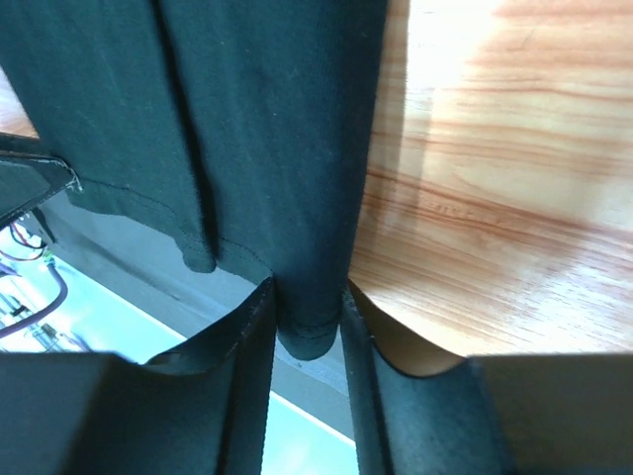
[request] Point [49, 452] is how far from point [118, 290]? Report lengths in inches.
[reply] 13.4 inches
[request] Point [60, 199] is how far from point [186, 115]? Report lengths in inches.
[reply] 8.2 inches
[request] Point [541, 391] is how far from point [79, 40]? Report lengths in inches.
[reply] 6.6 inches
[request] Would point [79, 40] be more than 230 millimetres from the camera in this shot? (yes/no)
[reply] no
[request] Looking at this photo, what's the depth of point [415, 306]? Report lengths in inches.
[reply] 5.2 inches
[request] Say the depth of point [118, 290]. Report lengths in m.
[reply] 0.334 metres
